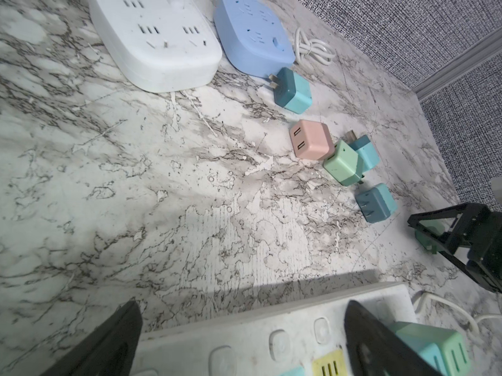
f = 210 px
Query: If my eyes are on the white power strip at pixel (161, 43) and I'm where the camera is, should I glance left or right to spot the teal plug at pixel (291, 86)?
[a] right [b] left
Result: a
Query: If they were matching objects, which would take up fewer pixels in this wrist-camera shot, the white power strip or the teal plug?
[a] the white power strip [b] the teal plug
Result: b
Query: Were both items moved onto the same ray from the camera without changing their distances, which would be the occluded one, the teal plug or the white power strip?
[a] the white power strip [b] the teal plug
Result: b
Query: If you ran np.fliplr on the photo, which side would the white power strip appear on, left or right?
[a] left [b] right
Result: b
